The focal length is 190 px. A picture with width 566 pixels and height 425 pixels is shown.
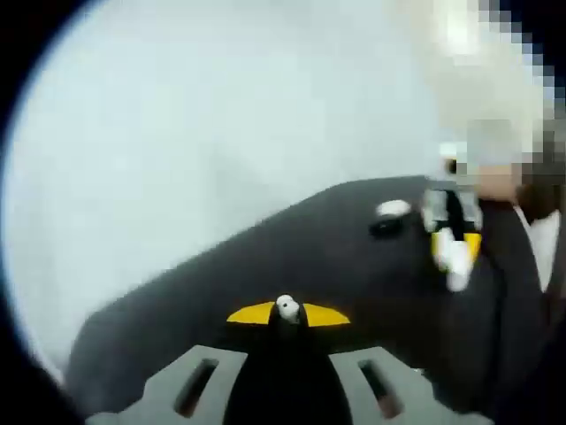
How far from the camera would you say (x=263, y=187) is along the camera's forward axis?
643 mm

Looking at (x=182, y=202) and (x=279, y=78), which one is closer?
(x=182, y=202)

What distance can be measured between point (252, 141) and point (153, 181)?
35.1cm

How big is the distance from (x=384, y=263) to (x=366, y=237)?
0.09 m

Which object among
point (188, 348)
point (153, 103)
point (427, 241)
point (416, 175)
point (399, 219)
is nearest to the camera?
point (188, 348)

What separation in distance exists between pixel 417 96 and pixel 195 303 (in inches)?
34.46

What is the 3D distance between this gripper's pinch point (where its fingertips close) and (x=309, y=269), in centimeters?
15.5

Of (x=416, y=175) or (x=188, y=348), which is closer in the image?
(x=188, y=348)

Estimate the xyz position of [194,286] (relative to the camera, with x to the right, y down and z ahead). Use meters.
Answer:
(-0.192, 0.140, 0.328)

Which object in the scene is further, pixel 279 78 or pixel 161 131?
pixel 279 78

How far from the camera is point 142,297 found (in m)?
0.33

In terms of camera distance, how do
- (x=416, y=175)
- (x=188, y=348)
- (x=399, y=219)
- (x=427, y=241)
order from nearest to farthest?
(x=188, y=348), (x=427, y=241), (x=399, y=219), (x=416, y=175)

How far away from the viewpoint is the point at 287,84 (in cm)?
65.9

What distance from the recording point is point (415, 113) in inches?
19.38

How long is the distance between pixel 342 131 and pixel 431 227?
2.283 feet

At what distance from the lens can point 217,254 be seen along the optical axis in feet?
1.55

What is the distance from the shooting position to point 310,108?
74.1cm

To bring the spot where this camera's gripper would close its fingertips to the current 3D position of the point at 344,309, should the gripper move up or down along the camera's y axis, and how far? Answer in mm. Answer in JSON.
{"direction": "down", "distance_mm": 46}

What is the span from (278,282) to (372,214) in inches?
9.97

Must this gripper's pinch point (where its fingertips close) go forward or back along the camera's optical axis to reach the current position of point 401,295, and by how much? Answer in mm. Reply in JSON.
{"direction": "forward", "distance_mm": 33}

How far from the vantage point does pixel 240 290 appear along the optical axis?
27.3 centimetres

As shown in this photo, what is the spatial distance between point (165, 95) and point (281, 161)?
0.49 metres

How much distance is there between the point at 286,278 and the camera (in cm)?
27.0

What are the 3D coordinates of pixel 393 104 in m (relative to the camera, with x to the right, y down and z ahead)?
(0.401, -0.430, 0.540)

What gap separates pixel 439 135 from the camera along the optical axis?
456 millimetres

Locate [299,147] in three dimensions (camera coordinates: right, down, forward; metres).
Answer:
(0.044, -0.282, 0.721)

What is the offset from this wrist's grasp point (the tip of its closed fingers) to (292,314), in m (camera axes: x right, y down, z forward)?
(0.005, 0.016, -0.009)
